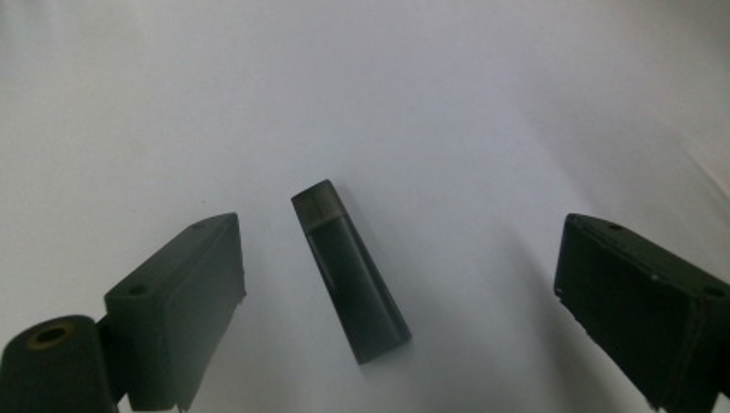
Work out how far the spot at (288,123) is from the small dark stick at (350,269). No need to be exact. Say it as you would aloud.
Answer: seven centimetres
Find the depth of the small dark stick at (350,269). No need to be exact. Say it as you would aloud.
Answer: twelve centimetres
How far is the spot at (687,162) to the spot at (593,203)? No need to be exact. Say it as you would aloud.
Answer: three centimetres
Could you estimate how far the spot at (524,234) is from the camera? No need to be exact. Say it as you would aloud.
Answer: twelve centimetres
Camera-to-spot at (233,219) range? No need to be exact. Say it as you would aloud.
Answer: nine centimetres
